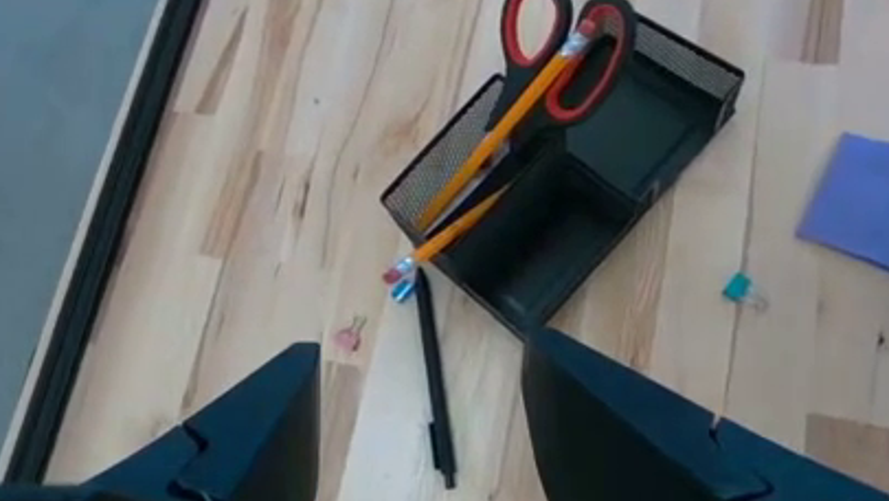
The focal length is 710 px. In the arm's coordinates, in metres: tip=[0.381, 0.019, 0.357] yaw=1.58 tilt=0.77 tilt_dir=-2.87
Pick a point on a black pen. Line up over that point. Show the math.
Black pen: pixel (442, 442)
Where the gripper would land: (528, 488)
Gap right in the image ~ -0.051 m
Gap up in the image ~ 0.028 m
Image right, in the arm's axes = (cos(yaw), sin(yaw)) = (cos(1.58), sin(1.58)) = (-0.009, 1.000)
Image up, in the arm's axes = (-sin(yaw), cos(yaw)) = (-1.000, -0.009)
Move = gap right * image right + gap up * image up = -0.051 * (-0.009, 1.000) + 0.028 * (-1.000, -0.009) = (-0.028, -0.051) m
Goal = tip + move = (0.381, 0.019) + (-0.028, -0.051) = (0.353, -0.032) m
Distance to move = sqrt((-0.028)**2 + (-0.051)**2) = 0.058 m
Lined up already (within 0.02 m)? 0.058 >= 0.02, so no
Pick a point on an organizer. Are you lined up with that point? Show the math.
Organizer: pixel (589, 172)
Where the gripper would land: (528, 488)
Gap right in the image ~ 0.056 m
Gap up in the image ~ 0.182 m
Image right, in the arm's axes = (cos(yaw), sin(yaw)) = (cos(1.58), sin(1.58)) = (-0.009, 1.000)
Image up, in the arm's axes = (-sin(yaw), cos(yaw)) = (-1.000, -0.009)
Move = gap right * image right + gap up * image up = 0.056 * (-0.009, 1.000) + 0.182 * (-1.000, -0.009) = (-0.183, 0.054) m
Goal = tip + move = (0.381, 0.019) + (-0.183, 0.054) = (0.198, 0.073) m
Distance to move = sqrt((-0.183)**2 + 0.054**2) = 0.191 m
Lined up (within 0.02 m)? 0.191 >= 0.02, so no
